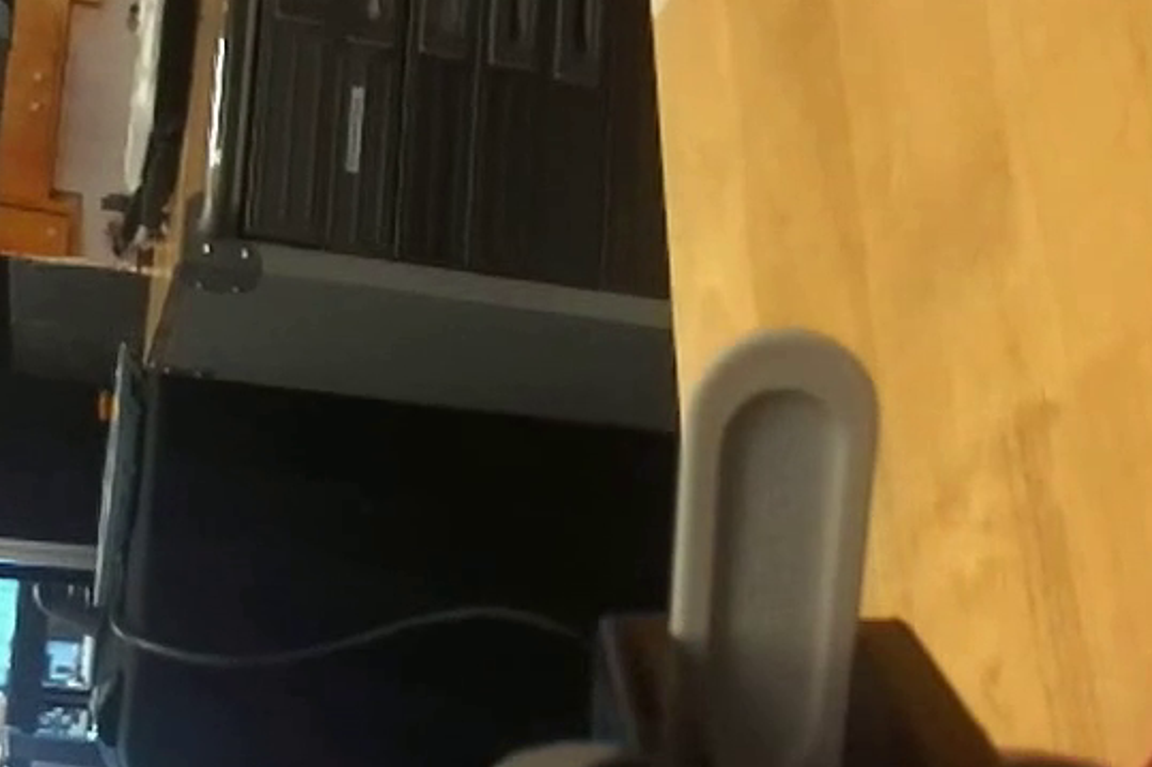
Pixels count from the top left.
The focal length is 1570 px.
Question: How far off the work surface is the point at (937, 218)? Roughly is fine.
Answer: It's 0 centimeters up.

